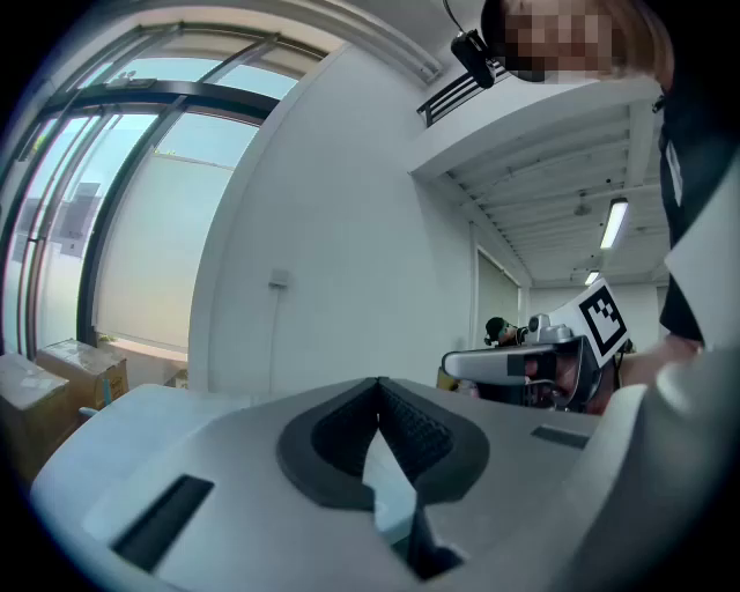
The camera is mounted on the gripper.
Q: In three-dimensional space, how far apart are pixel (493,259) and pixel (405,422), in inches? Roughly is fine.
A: From pixel (493,259) to pixel (405,422) it is 149 inches.
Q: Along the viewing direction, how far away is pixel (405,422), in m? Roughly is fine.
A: Seen from the camera, pixel (405,422) lies at a depth of 0.08 meters.
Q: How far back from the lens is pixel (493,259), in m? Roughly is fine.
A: The camera is separated from pixel (493,259) by 2.95 meters.
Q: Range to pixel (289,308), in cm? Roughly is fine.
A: Pixel (289,308) has a depth from the camera of 81 centimeters.
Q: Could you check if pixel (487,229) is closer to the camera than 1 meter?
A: No.
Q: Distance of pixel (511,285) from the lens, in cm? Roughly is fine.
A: In this image, the depth of pixel (511,285) is roughly 408 centimeters.
